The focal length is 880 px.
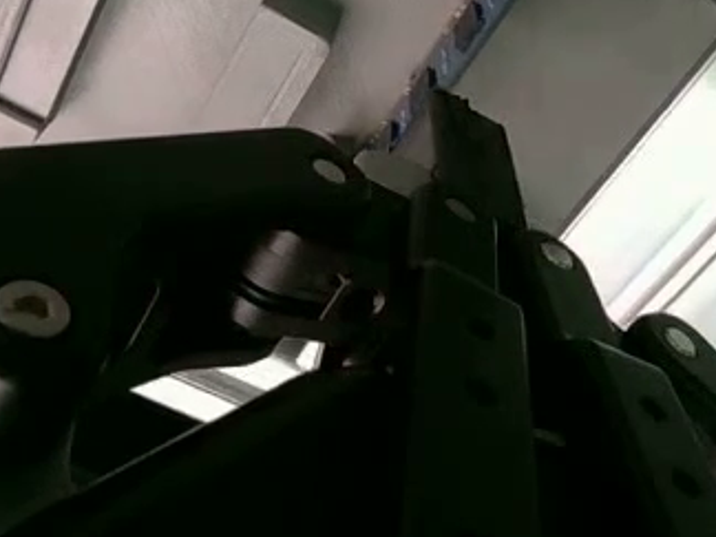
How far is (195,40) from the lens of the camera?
19.6 cm

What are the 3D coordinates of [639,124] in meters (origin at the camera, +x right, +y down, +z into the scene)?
(0.067, -0.034, 0.203)

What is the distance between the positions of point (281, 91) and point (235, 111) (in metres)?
0.013

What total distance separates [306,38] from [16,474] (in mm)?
128

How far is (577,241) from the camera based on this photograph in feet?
0.747

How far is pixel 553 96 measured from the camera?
0.200 metres

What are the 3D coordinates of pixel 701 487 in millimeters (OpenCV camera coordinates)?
(34, 22, 87)

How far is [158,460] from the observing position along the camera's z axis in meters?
0.075

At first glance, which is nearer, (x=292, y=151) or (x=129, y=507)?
(x=129, y=507)

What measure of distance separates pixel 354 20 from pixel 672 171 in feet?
0.288

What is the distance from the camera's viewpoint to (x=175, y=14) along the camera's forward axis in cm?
19.3

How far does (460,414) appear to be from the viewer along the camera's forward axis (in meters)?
0.083

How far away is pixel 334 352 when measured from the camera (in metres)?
0.116

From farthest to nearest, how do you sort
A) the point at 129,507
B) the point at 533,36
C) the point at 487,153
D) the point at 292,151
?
the point at 533,36, the point at 487,153, the point at 292,151, the point at 129,507

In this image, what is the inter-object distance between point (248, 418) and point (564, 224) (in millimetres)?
149

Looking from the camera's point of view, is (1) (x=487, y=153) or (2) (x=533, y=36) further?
(2) (x=533, y=36)

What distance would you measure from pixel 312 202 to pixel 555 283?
3.6 cm

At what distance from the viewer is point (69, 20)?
7.33 inches

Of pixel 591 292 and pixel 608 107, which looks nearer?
pixel 591 292

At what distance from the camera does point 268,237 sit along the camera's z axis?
0.110 metres

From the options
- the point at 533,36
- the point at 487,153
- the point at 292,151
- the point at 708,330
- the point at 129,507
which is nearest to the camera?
the point at 129,507

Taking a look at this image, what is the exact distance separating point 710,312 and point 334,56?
12.6 cm

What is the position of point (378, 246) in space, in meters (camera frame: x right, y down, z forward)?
(0.003, -0.003, 0.122)
